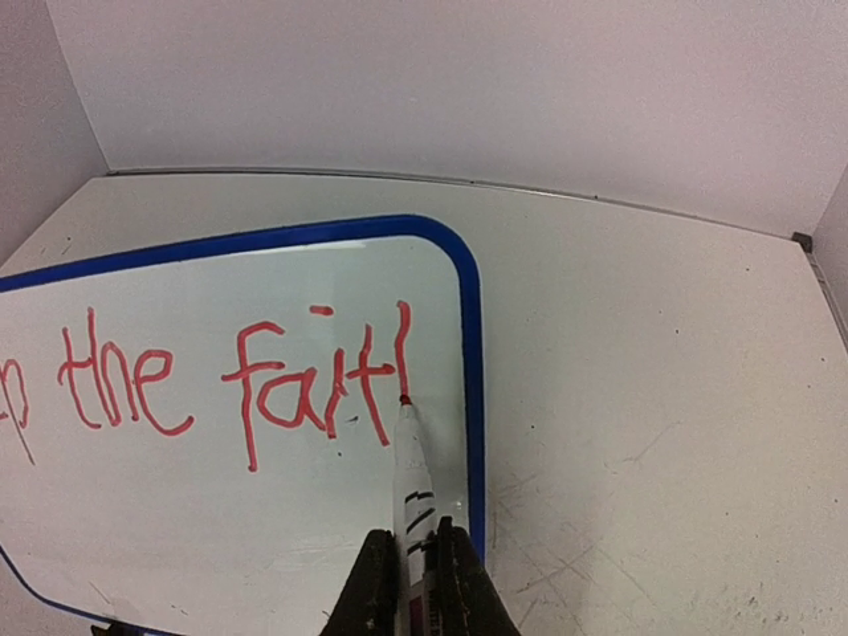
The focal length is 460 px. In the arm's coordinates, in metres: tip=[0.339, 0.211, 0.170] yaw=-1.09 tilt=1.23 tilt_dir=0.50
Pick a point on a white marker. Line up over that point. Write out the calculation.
White marker: pixel (414, 477)
Spot straight below the gripper: (423, 549)
Error right in the image ≈ -0.002 m
Error up in the image ≈ 0.018 m
Image right, in the arm's axes = (cos(yaw), sin(yaw)) = (cos(-1.09), sin(-1.09)) = (0.462, -0.887)
Image up, in the arm's axes = (-sin(yaw), cos(yaw)) = (0.887, 0.462)
Move = error right × image right + error up × image up = -0.002 × (0.462, -0.887) + 0.018 × (0.887, 0.462) = (0.015, 0.010) m
New position = tip + move = (0.339, 0.211) + (0.015, 0.010) = (0.354, 0.221) m
Length of the move = √(0.015² + 0.010²) = 0.018 m
Lined up before the move (within 0.02 m)? 0.018 < 0.02, so yes
